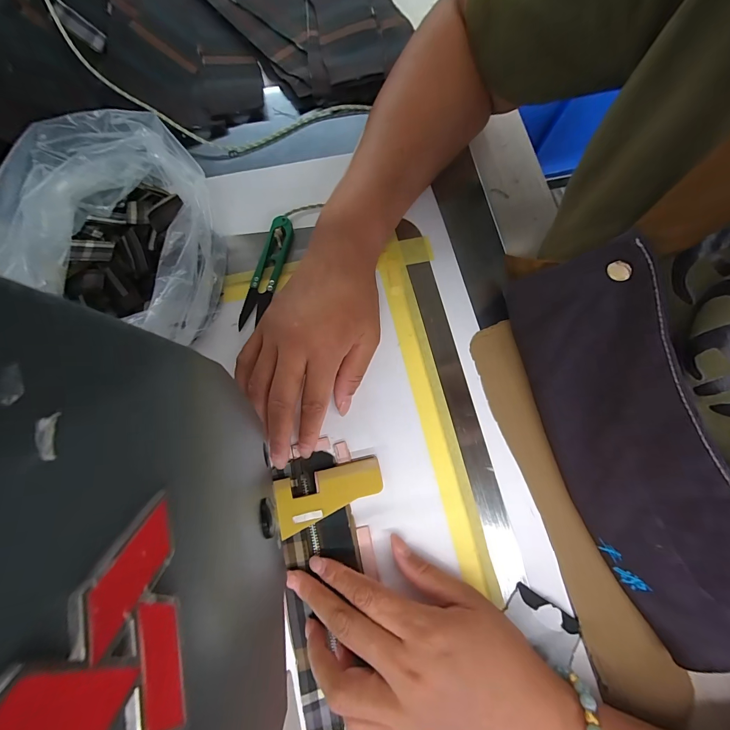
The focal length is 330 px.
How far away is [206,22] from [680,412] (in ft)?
1.771

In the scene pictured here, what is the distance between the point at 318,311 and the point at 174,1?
16.04 inches

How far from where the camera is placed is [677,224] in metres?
0.158

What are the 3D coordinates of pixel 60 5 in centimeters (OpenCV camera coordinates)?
(-25.5, -30.2, 27.4)

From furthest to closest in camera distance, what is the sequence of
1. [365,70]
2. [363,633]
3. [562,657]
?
[365,70]
[562,657]
[363,633]

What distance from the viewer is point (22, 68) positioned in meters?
0.260

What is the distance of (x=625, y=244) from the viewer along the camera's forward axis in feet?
0.570

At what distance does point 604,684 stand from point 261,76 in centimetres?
60.2

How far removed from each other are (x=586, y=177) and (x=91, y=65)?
412mm

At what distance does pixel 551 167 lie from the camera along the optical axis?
569 millimetres

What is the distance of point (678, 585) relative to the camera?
0.635ft

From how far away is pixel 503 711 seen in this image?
180mm

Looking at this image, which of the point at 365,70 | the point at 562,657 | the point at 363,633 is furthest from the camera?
the point at 365,70

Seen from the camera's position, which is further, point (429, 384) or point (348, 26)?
point (348, 26)

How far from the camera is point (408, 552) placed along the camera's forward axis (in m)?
0.232

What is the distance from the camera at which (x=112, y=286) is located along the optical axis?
0.254m

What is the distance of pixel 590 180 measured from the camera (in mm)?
205

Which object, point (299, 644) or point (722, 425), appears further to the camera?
point (299, 644)

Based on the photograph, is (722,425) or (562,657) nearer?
(722,425)

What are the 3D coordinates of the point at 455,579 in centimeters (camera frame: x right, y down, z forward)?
(6.2, 14.8, 22.4)

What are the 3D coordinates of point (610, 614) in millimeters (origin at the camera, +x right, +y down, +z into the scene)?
(173, 176, 230)

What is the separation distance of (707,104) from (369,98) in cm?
26.9

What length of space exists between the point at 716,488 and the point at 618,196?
0.530 feet
